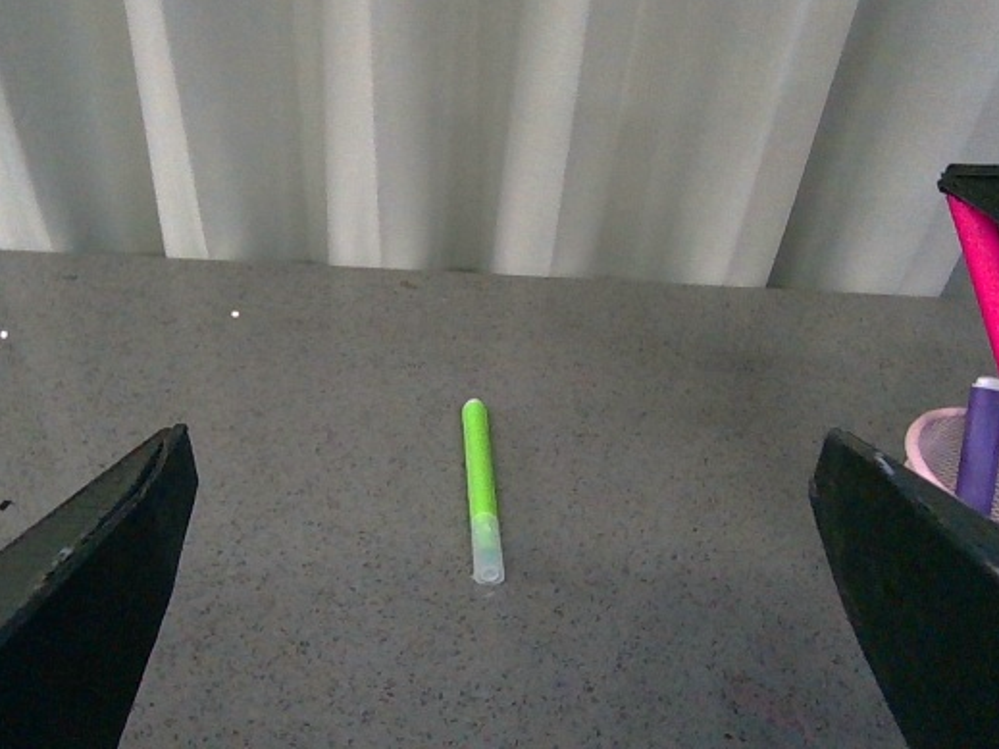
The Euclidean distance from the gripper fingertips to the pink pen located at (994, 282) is 11.8 in.
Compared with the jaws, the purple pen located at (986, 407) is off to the right.
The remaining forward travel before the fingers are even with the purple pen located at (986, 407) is 8.4 in.
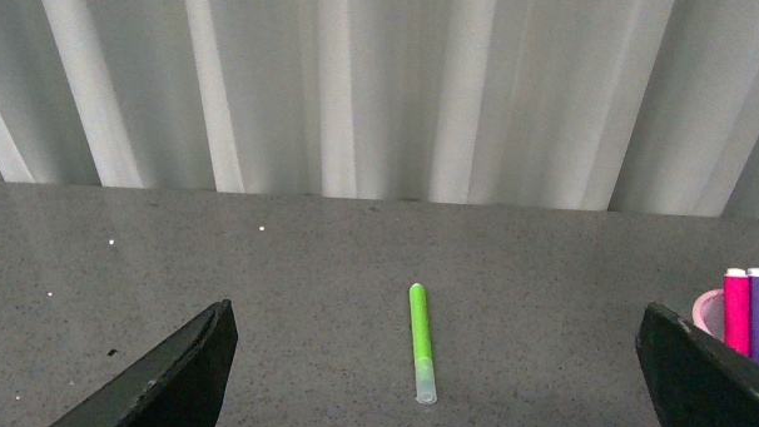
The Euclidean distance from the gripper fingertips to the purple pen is 14.9 in.
